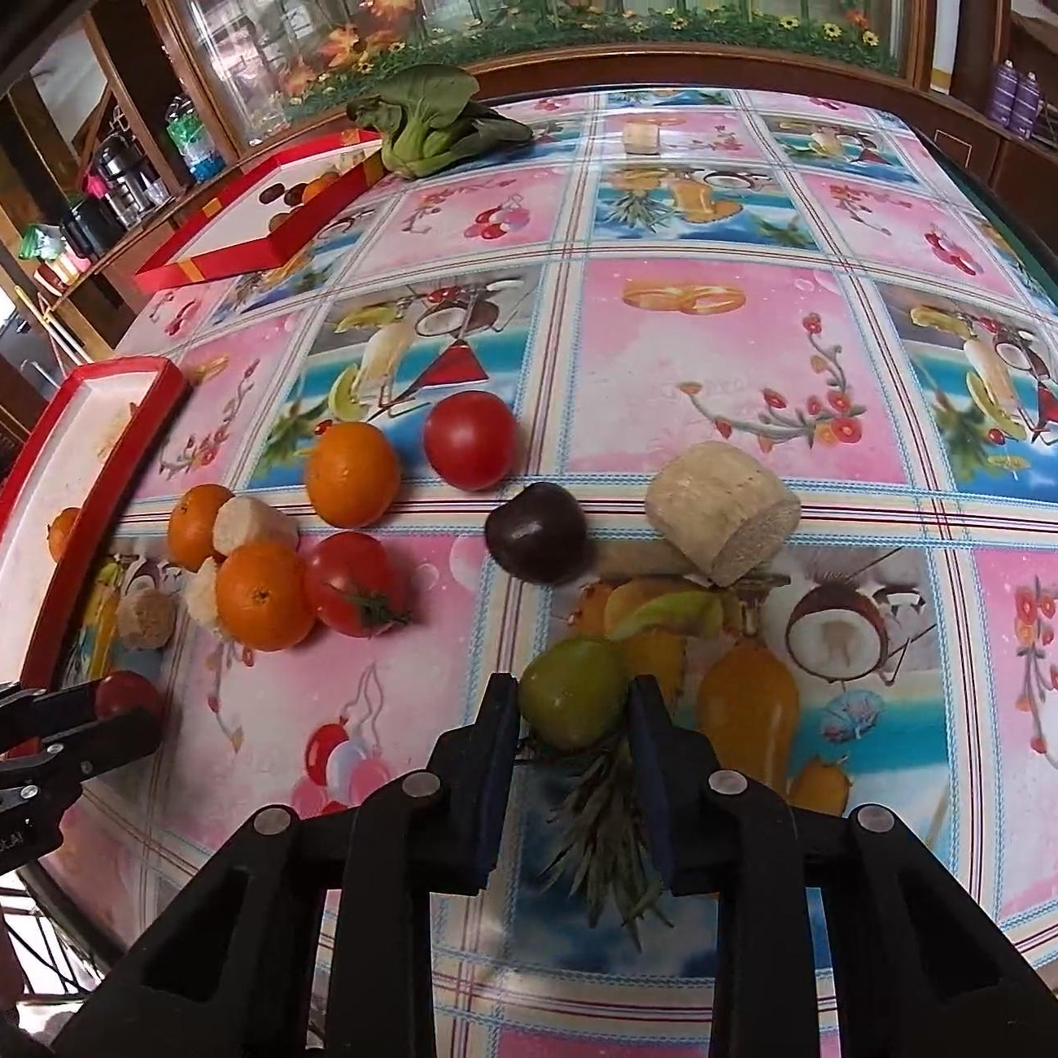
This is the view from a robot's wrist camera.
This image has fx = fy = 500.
distance from camera to the green round fruit (centimeters): 11.3
distance from camera to the fruit-print cloth (centimeters): 19.4
the green round fruit grasp width (centimeters): 2.7
